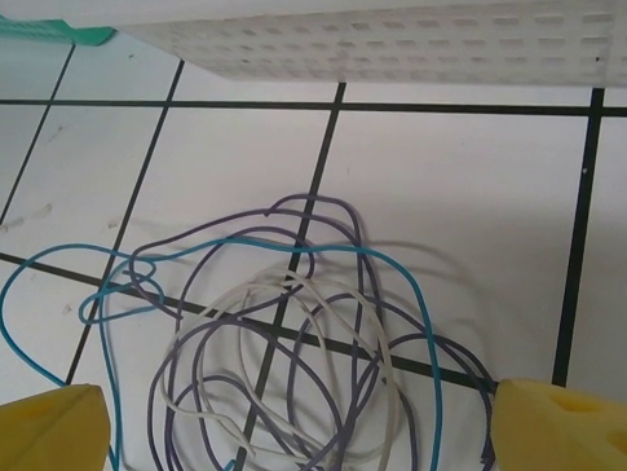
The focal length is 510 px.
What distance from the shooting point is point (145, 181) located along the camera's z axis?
0.841ft

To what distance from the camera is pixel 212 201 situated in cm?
23.5

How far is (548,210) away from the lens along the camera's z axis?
17.7cm

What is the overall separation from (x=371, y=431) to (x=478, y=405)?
37 mm

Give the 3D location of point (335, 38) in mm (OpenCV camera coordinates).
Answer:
(7, -66, 169)

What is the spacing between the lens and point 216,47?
200 millimetres

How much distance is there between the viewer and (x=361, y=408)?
17.7cm

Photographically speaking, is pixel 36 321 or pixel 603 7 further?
pixel 36 321

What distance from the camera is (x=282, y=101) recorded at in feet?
0.778

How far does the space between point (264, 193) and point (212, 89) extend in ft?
0.235

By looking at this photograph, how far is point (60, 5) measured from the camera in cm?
14.7

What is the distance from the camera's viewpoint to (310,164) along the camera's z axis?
220 mm

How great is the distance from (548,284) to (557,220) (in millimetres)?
22

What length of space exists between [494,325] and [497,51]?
0.088 m

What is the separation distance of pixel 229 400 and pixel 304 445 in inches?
1.42

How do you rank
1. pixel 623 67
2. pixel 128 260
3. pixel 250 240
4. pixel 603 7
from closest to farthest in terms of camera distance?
pixel 603 7 < pixel 623 67 < pixel 250 240 < pixel 128 260

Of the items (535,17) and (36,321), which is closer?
(535,17)

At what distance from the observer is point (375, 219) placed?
20.1 centimetres

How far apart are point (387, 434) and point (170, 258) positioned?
123 millimetres

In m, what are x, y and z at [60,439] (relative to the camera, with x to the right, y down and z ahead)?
(-0.038, 0.031, 0.076)

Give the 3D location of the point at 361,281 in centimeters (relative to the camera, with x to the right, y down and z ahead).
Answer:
(1.7, 1.7, 19.1)

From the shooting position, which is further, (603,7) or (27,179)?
(27,179)

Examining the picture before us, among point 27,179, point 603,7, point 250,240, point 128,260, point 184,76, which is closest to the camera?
point 603,7
